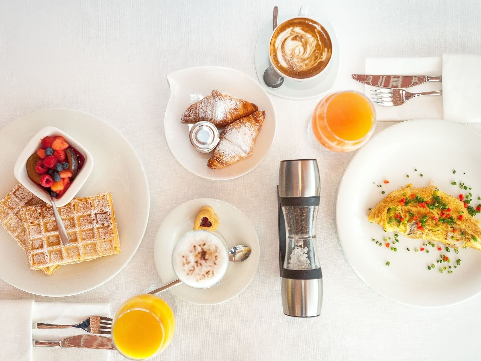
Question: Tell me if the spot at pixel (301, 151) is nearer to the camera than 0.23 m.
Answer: no

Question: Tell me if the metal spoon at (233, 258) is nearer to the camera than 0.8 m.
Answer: yes

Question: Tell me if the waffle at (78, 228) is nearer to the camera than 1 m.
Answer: yes

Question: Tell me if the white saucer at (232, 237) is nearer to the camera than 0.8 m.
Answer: yes

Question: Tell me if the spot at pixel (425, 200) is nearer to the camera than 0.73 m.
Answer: yes

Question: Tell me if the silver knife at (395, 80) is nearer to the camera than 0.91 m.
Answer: yes

